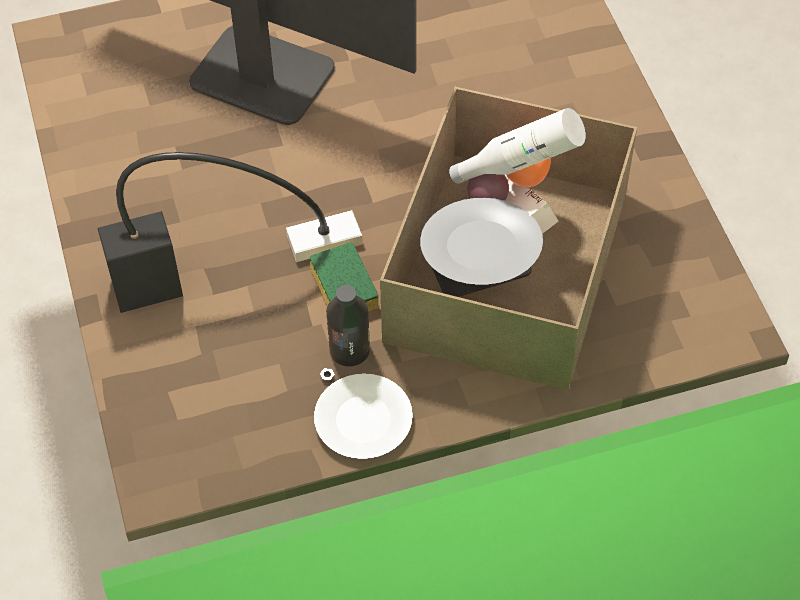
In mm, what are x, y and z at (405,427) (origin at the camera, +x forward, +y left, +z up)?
(2409, -8, -191)

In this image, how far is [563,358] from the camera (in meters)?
2.393

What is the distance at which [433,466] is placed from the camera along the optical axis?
130.58 inches

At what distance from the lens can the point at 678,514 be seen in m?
1.995

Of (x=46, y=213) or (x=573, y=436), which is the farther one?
(x=46, y=213)

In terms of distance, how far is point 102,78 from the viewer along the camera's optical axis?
283.5 centimetres

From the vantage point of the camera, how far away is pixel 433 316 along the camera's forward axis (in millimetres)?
2407

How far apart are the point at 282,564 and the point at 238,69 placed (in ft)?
4.164

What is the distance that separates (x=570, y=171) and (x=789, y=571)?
76.4cm

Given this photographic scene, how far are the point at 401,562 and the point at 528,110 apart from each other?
95.4 centimetres

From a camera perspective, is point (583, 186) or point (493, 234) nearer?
point (493, 234)

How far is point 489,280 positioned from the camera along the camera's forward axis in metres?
2.399

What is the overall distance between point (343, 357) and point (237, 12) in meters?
0.632

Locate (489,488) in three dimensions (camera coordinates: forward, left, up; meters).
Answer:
(1.783, -0.099, -0.209)

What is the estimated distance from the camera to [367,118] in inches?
109.29

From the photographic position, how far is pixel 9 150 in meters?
3.811

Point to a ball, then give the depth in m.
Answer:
(488, 186), 2.520 m

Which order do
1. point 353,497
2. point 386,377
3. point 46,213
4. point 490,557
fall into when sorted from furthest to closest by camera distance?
point 46,213, point 353,497, point 386,377, point 490,557
